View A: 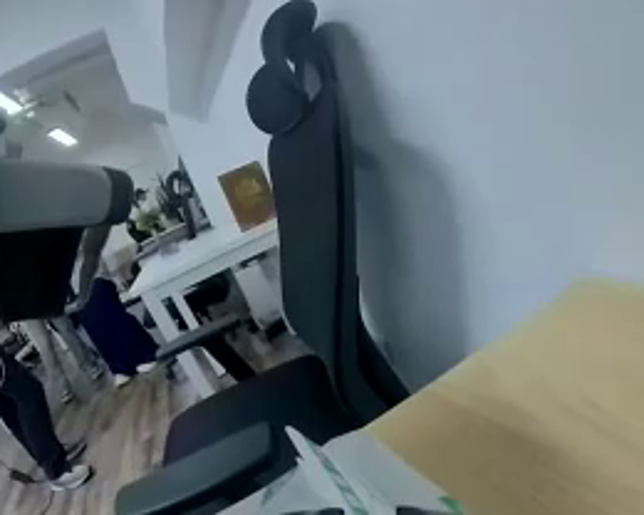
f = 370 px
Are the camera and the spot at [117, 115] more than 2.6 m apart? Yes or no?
Yes.

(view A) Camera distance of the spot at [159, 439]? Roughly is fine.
1.8 m.

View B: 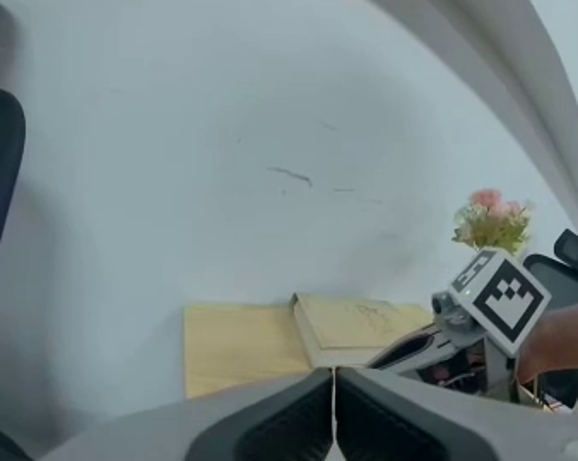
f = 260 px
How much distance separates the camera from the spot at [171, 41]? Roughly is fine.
0.3 m.

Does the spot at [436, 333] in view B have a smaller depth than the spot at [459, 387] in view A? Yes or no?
Yes.

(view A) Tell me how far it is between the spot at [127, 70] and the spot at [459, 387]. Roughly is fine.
2.6 m.

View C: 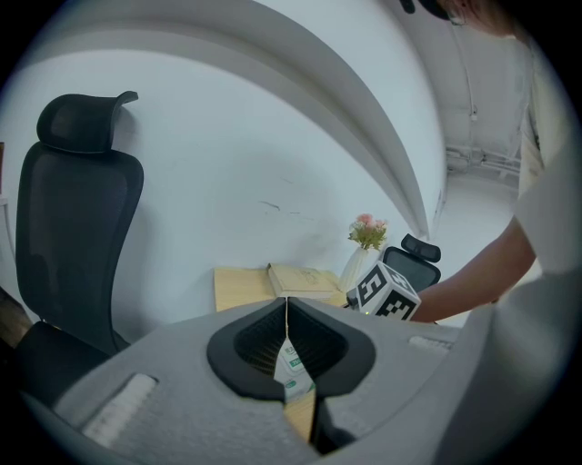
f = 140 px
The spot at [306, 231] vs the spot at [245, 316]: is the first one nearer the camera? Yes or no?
No.

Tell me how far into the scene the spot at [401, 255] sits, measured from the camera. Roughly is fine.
1.0 m.

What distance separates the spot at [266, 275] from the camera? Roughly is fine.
0.5 m.

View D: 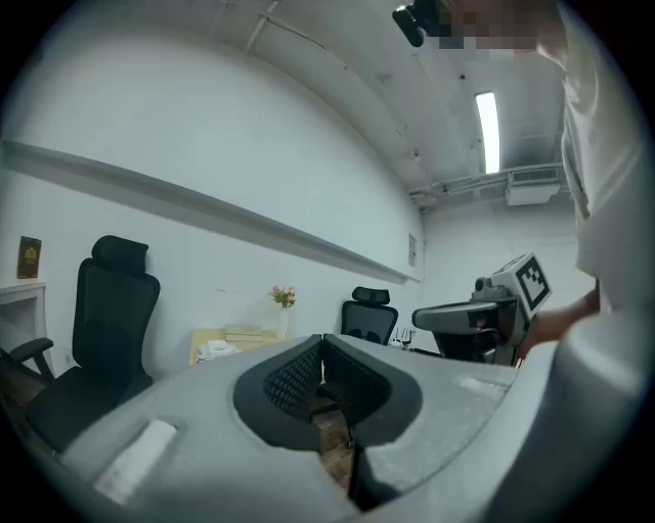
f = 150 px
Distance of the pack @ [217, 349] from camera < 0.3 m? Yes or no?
No.

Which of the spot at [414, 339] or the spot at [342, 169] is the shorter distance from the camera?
The spot at [342, 169].

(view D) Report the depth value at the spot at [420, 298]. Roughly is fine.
3.1 m.

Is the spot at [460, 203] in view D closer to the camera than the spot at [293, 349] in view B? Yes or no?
No.

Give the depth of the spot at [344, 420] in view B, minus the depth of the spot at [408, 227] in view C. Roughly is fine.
-1.3 m.

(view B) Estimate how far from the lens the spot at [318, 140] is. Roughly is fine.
0.4 m.

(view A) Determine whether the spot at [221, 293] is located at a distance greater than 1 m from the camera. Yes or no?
Yes.

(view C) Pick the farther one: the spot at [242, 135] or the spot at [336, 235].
The spot at [336, 235].

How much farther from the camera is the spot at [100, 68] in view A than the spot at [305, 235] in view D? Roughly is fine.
3.4 m.

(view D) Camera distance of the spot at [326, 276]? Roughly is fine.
1.5 m.

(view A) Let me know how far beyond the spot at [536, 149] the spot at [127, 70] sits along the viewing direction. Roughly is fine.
1.8 m.

